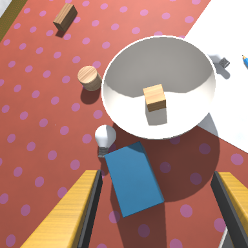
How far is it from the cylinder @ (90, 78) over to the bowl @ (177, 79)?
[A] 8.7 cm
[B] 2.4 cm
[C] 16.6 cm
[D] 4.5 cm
C

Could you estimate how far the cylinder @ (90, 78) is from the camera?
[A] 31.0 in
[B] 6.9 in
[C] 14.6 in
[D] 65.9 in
C

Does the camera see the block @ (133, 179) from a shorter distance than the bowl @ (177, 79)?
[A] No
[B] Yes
B

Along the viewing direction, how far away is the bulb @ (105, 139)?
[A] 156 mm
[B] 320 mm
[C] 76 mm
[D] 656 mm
B

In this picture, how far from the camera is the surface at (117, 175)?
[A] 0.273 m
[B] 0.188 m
A

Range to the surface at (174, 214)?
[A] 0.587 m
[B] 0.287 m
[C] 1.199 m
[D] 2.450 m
B

